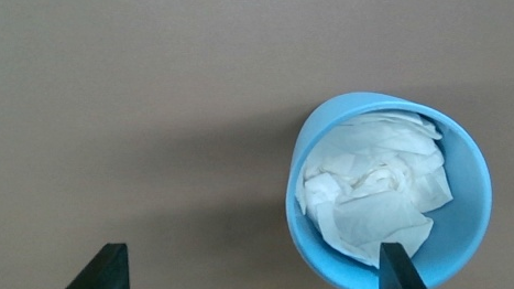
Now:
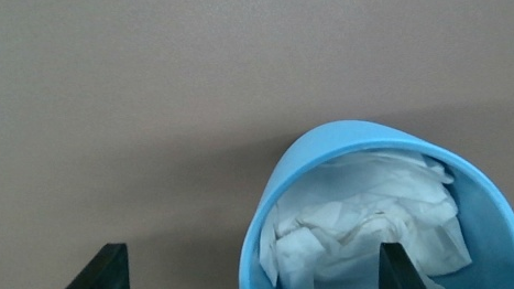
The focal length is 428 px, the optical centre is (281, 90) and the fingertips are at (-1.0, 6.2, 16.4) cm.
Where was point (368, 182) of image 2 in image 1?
[376, 138]
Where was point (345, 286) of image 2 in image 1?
[355, 219]
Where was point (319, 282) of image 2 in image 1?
[337, 215]
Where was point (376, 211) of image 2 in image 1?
[381, 163]
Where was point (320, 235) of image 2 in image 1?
[338, 180]
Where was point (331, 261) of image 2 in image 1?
[346, 200]
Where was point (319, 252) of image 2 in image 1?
[337, 192]
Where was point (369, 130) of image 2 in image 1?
[378, 97]
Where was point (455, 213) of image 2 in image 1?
[441, 163]
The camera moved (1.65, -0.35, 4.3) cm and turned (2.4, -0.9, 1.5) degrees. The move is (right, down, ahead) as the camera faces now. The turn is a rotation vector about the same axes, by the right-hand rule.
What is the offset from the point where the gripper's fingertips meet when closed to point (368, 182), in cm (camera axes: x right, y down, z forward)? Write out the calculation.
Same point in image 1: (376, 138)
Lens distortion: small
Without the rotation = (376, 138) rotated by (-2.4, 0.9, -1.5) degrees = (385, 154)
Disparity in y = 154 − 182 = -28 px
Pixels from centre = 154 − 90 = 64 px
Depth = (focal length × move down − pixels from centre × move ahead) / disparity = (428 × (-0.35) − 64 × 4.3) / (-28) = (-149.8 − 275.2) / (-28) = -425 / (-28) = 15.2 cm
Right of the camera = (x − centre x) × depth / focal length = (368 − 281) × 15.2 / 428 = 3.1 cm
Down from the camera = (y − centre y) × depth / focal length = (182 − 90) × 15.2 / 428 = 3.3 cm
From the fingertips = (right, down, depth) − fingertips = (3.1, 3.3, 15.2) − (-1.0, 6.2, 16.4) = (4.1, -2.9, -1.2) cm
Is that point where the fingertips would close? no
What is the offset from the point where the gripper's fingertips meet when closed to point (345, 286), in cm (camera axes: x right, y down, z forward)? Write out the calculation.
Same point in image 1: (355, 219)
Lens distortion: small
Without the rotation = (355, 219) rotated by (-2.4, 0.9, -1.5) degrees = (367, 237)
Disparity in y = 237 − 286 = -49 px
Pixels from centre = 237 − 90 = 147 px
Depth = (focal length × move down − pixels from centre × move ahead) / disparity = (428 × (-0.35) − 147 × 4.3) / (-49) = (-149.8 − 632.1) / (-49) = -781.9 / (-49) = 16.0 cm
Right of the camera = (x − centre x) × depth / focal length = (345 − 281) × 16.0 / 428 = 2.4 cm
Down from the camera = (y − centre y) × depth / focal length = (286 − 90) × 16.0 / 428 = 7.3 cm
From the fingertips = (right, down, depth) − fingertips = (2.4, 7.3, 16.0) − (-1.0, 6.2, 16.4) = (3.4, 1.1, -0.4) cm
Is that point where the fingertips would close? maybe
